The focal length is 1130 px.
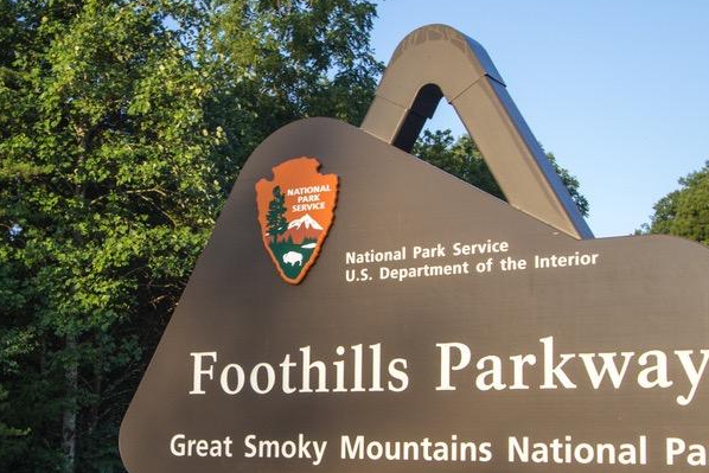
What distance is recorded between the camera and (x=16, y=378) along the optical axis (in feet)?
72.9

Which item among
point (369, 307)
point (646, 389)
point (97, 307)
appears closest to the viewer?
point (646, 389)

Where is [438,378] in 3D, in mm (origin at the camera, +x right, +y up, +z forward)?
(360, -622, 4993)

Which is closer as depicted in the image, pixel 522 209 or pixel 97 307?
pixel 522 209

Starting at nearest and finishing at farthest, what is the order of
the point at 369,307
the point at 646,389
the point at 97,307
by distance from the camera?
the point at 646,389 → the point at 369,307 → the point at 97,307

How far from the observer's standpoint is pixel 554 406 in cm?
468

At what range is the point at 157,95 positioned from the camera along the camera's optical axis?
2181cm

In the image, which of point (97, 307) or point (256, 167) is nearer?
point (256, 167)

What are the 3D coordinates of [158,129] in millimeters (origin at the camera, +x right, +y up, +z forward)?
(-3832, 2096, 21984)

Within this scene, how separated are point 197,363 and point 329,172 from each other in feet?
3.89

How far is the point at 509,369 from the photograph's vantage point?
4.81 metres

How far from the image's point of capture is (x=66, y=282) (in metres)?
21.2

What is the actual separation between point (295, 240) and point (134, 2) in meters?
19.5

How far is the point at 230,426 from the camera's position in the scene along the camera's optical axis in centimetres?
556

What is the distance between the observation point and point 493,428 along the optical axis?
479 cm

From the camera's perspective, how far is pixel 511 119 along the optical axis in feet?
17.2

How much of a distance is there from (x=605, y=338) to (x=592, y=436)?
39 centimetres

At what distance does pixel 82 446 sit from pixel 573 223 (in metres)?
20.6

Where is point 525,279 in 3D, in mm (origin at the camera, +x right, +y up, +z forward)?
(705, -182, 4851)

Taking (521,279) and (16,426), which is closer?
(521,279)

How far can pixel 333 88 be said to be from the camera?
3098cm

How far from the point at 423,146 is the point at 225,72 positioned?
10.00 m

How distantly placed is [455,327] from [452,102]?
3.55 ft
